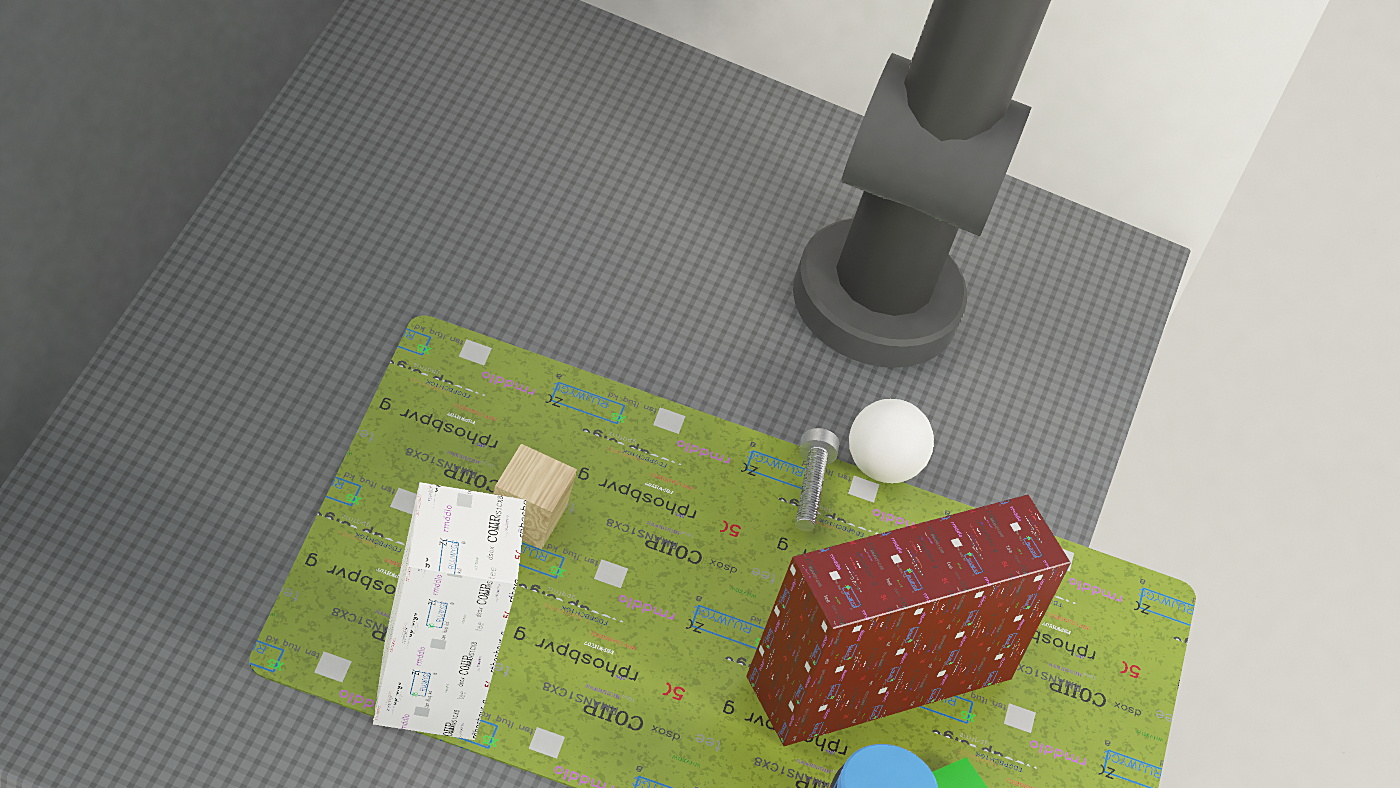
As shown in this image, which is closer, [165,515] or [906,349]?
[165,515]

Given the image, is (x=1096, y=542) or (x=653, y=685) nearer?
(x=653, y=685)

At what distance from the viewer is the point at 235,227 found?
2.338m

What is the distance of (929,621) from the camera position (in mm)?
2067

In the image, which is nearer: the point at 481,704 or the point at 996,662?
the point at 481,704

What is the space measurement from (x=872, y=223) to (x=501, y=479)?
0.381 m

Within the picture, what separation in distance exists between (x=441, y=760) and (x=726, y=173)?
658mm

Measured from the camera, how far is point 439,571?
1922 mm

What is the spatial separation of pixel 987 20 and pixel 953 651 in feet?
1.535

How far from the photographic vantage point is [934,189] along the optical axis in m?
2.246

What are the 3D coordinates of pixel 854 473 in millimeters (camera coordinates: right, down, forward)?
(123, 63, 2305)

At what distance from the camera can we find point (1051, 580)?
2101 mm

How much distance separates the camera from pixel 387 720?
205.8 centimetres

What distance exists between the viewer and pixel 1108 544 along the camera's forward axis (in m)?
3.167

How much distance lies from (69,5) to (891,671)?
2.451 feet

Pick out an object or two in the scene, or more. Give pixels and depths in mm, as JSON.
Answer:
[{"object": "ball", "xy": [891, 440], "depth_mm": 2257}, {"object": "box", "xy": [449, 610], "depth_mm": 1954}]

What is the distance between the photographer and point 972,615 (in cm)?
209.0

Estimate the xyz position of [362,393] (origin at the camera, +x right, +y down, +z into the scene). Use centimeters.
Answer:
(-26.2, 0.0, 225.6)
